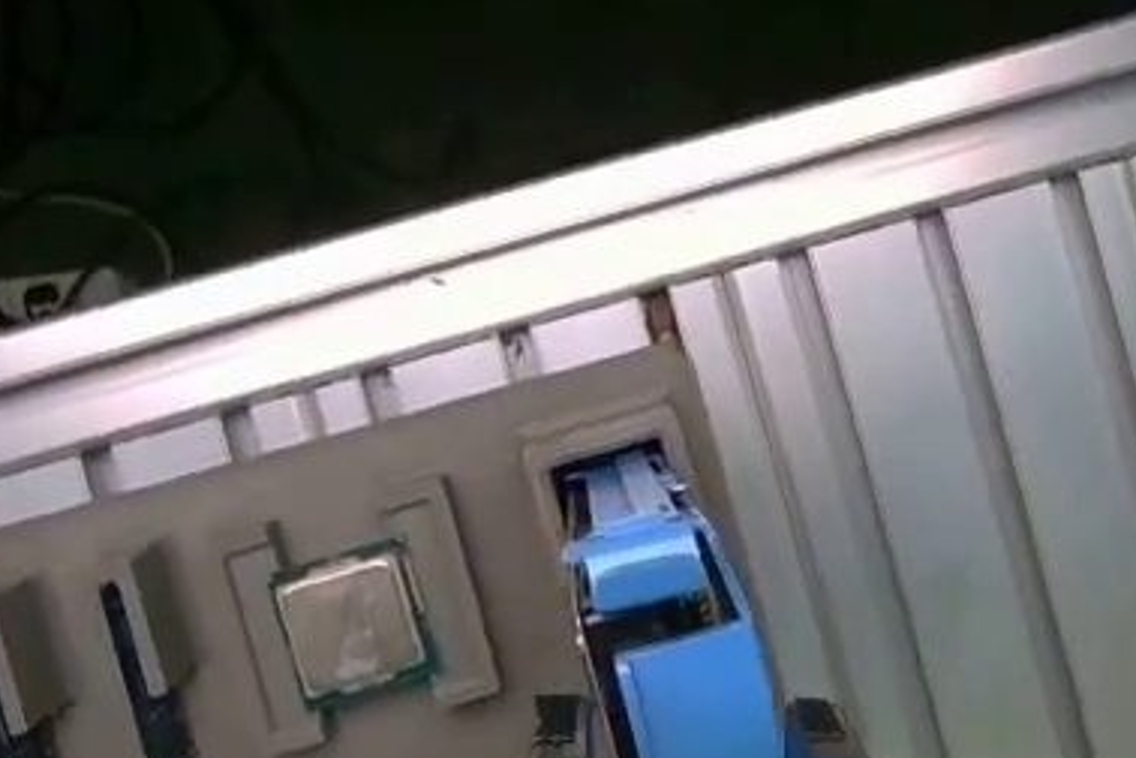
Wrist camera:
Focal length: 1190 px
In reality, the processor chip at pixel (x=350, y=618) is 34 mm wide.
